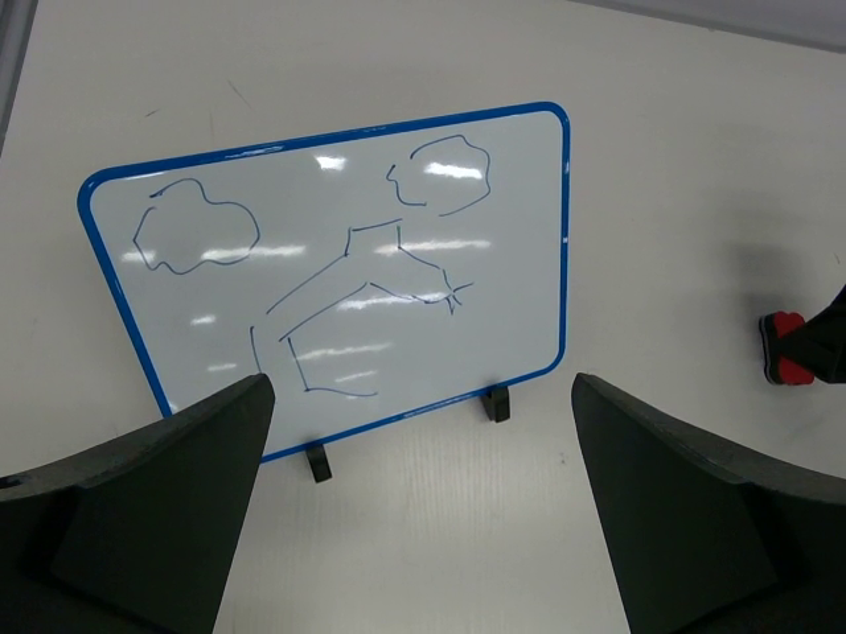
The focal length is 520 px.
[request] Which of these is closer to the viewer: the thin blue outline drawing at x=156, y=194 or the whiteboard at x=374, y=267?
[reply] the thin blue outline drawing
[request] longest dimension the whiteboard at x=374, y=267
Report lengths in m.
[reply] about 0.296 m
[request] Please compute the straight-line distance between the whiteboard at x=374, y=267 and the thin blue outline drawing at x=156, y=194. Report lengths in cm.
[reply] about 13.1 cm
